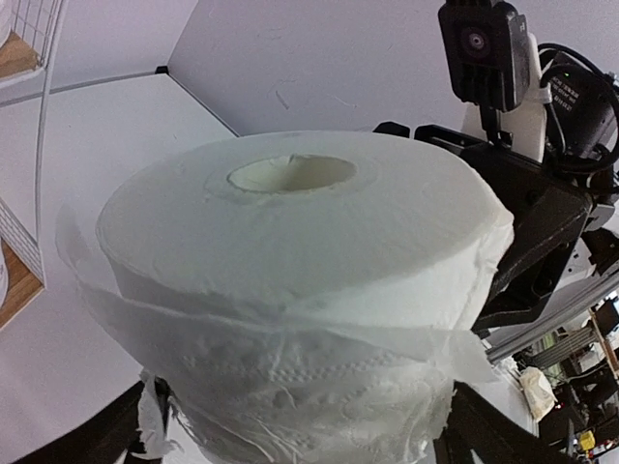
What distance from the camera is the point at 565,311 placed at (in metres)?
0.54

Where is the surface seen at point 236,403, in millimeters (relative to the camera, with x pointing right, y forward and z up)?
(-15, 68, -41)

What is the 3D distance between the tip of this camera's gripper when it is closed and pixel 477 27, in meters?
0.15

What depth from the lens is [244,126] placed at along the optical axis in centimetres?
68.3

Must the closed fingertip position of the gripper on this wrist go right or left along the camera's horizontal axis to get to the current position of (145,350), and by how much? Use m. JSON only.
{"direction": "left", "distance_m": 0.037}

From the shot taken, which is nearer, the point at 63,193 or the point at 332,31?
the point at 63,193

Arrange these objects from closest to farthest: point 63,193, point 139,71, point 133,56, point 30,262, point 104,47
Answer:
point 30,262, point 63,193, point 104,47, point 133,56, point 139,71

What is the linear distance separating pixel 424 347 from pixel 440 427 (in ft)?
0.12

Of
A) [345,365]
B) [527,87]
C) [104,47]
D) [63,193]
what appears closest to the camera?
[345,365]

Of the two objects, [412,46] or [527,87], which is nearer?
[527,87]

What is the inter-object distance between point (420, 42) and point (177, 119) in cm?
46.7

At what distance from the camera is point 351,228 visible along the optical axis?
0.07 m

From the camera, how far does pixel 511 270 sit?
0.10 metres

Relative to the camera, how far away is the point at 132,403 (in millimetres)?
71

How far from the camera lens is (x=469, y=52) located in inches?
4.62

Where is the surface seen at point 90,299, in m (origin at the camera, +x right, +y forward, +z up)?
(-0.224, 0.297, -0.077)

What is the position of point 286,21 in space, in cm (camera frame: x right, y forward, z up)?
(-2.6, 55.5, 39.8)

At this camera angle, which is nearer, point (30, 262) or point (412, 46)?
point (30, 262)

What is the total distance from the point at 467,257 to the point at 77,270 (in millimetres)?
373

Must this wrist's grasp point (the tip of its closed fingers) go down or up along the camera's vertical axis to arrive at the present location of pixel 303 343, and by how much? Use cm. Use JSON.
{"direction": "up", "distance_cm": 3.0}

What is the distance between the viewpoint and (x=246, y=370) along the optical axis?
0.207ft

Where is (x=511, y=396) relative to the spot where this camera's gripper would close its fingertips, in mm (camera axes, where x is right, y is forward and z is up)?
(521, 529, -367)

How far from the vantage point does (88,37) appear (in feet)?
1.41

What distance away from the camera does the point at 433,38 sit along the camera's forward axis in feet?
1.55

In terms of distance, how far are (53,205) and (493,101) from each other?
0.44 m

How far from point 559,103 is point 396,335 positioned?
0.19 meters
